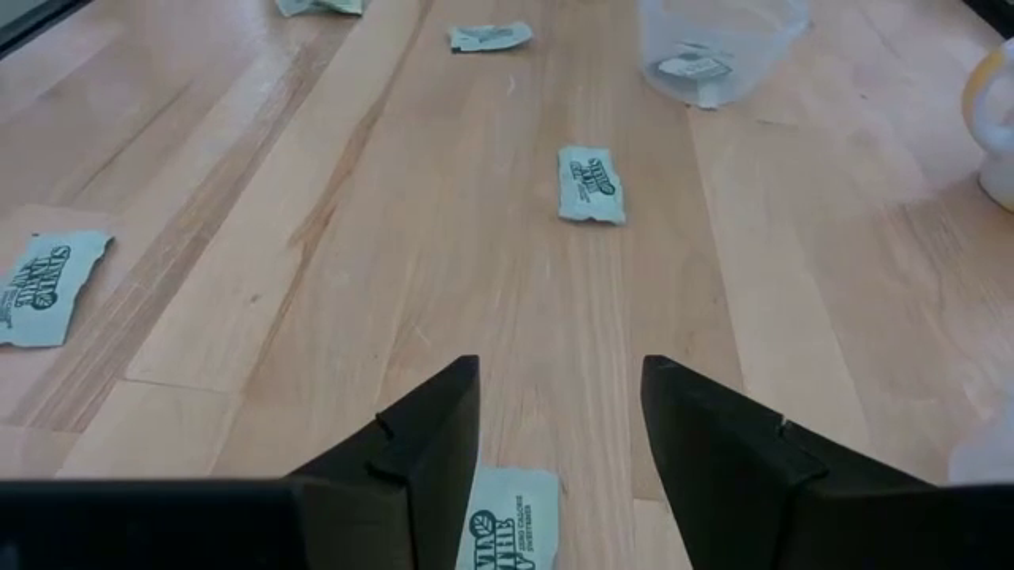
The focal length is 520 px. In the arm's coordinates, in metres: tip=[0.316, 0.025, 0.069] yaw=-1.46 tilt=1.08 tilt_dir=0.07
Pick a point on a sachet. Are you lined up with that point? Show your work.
Sachet: pixel (510, 535)
Going straight down, the gripper lands at: (522, 510)
Error right in the image ≈ -0.003 m
Error up in the image ≈ -0.008 m
Image right, in the arm's axes = (cos(yaw), sin(yaw)) = (cos(-1.46), sin(-1.46)) = (0.111, -0.994)
Image up, in the arm's axes = (-sin(yaw), cos(yaw)) = (0.994, 0.111)
Move = error right × image right + error up × image up = -0.003 × (0.111, -0.994) + (-0.008) × (0.994, 0.111) = (-0.008, 0.002) m
Target = tip + move = (0.316, 0.025) + (-0.008, 0.002) = (0.308, 0.027) m
Length of the move = √((-0.008)² + 0.002²) = 0.008 m
Lined up (within 0.02 m)? 0.008 < 0.02, so yes
